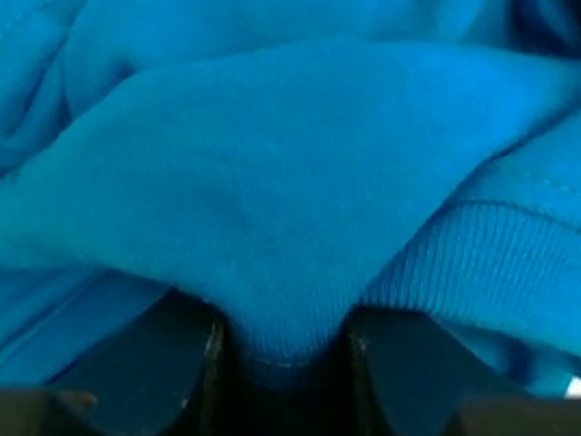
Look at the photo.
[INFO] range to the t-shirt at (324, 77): 10 centimeters
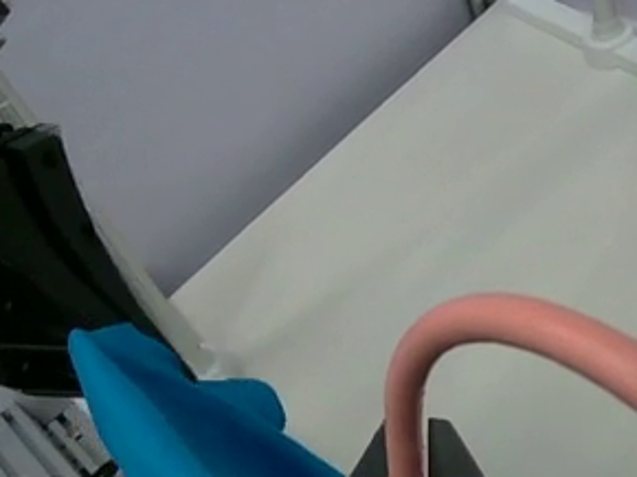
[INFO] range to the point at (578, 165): 82 centimeters
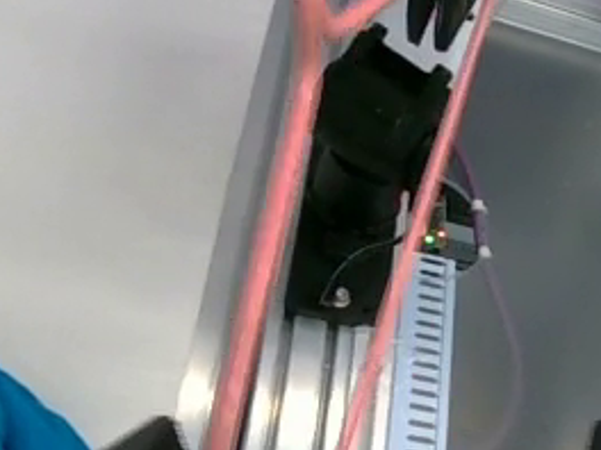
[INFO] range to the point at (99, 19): 72 centimeters
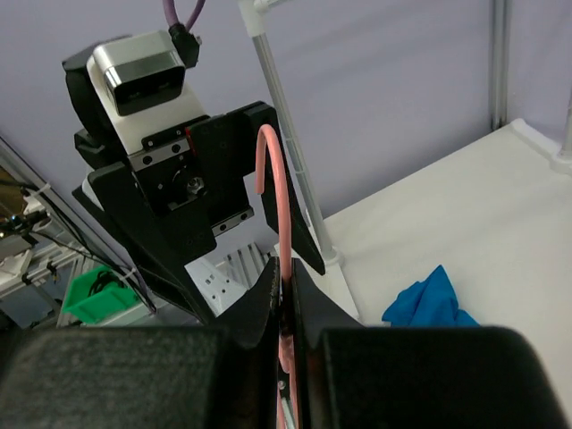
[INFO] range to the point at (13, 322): 228 centimeters
